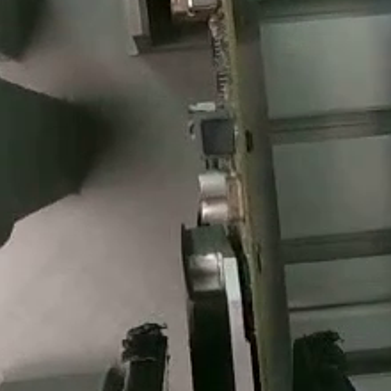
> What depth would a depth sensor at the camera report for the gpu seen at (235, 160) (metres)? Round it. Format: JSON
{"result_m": 0.15}
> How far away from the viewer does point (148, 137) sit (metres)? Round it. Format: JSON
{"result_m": 0.22}
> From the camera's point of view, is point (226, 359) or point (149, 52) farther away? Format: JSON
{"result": "point (149, 52)"}
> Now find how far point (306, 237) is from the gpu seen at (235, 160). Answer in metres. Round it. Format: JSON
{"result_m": 0.09}
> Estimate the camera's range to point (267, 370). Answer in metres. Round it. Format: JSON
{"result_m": 0.16}
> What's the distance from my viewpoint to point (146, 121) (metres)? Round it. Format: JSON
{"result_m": 0.22}
